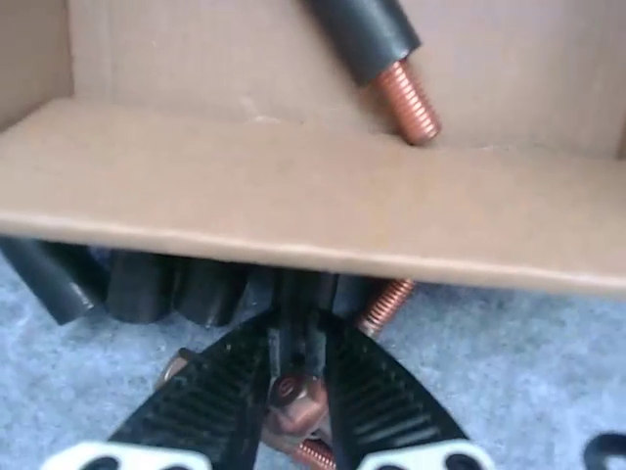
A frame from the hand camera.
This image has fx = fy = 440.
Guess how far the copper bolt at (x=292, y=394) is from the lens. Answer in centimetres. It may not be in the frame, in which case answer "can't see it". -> As far as I can tell, the copper bolt at (x=292, y=394) is 11 cm from the camera.
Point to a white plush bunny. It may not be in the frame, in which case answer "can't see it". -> can't see it
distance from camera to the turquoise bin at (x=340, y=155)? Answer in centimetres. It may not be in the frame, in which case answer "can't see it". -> can't see it
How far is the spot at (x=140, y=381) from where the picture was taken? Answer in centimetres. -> The distance from the camera to the spot at (x=140, y=381) comes out to 15 cm.
